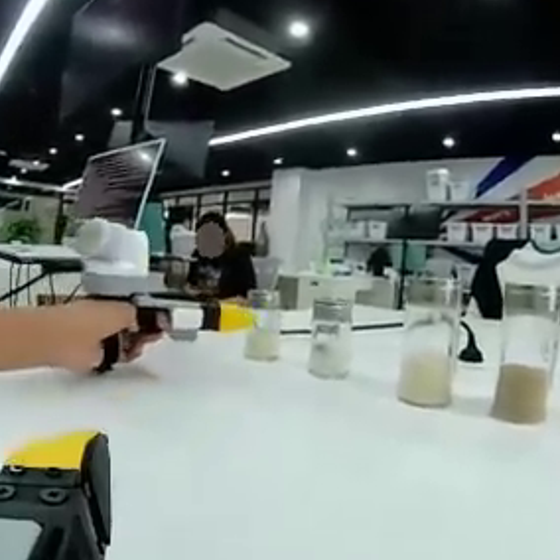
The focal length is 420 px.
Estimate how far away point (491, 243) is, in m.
1.346
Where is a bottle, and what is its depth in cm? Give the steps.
Location: (432, 302)
Endpoints: (404, 339), (455, 344)
Size in pixels = √((455 - 404)² + (344 - 339)²) = 51 px
True size ≈ 4.8 cm
Distance from the camera = focal length · true size / size in pixels = 420 · 4.8 / 51 = 39.5 cm
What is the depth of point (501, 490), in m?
0.207
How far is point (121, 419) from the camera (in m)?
0.269
